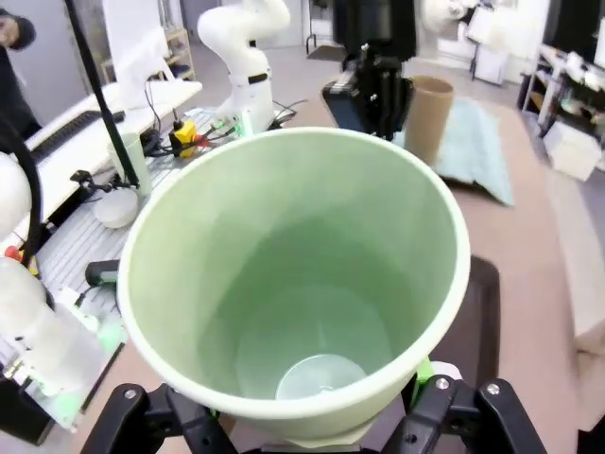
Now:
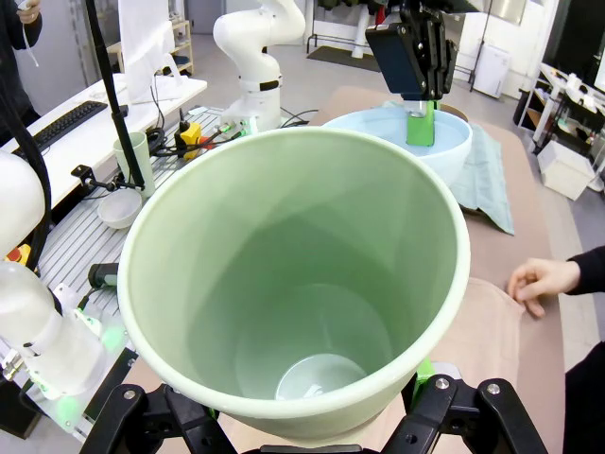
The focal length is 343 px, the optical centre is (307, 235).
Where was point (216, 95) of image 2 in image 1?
[218, 99]
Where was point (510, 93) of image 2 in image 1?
[513, 78]
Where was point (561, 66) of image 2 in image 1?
[562, 46]
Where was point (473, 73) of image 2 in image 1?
[473, 61]
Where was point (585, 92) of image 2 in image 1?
[586, 70]
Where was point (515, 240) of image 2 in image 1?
[516, 212]
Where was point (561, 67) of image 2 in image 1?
[561, 47]
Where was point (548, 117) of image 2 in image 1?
[551, 99]
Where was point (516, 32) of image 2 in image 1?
[514, 16]
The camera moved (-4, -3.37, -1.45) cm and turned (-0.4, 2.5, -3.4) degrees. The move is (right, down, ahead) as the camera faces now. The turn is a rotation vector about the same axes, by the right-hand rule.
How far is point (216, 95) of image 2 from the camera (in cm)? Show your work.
Same point in image 1: (218, 99)
Lens distortion: too large to triangulate
Depth ~ 290.1 cm
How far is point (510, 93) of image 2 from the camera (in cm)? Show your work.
Same point in image 1: (513, 78)
Lens distortion: too large to triangulate
Depth ~ 349.8 cm
